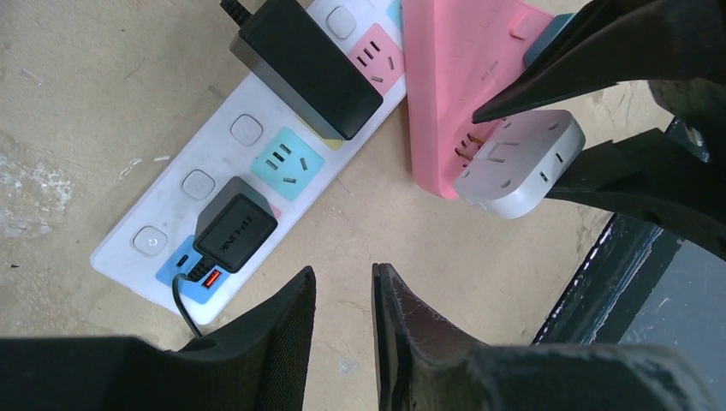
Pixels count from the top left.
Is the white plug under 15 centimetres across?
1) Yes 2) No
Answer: 1) Yes
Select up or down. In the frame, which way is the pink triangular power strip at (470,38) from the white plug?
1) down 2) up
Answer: 2) up
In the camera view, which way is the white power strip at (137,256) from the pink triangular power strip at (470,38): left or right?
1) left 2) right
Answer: 1) left
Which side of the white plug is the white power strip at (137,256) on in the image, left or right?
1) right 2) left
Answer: 2) left
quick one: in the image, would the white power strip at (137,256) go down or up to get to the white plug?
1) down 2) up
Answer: 2) up
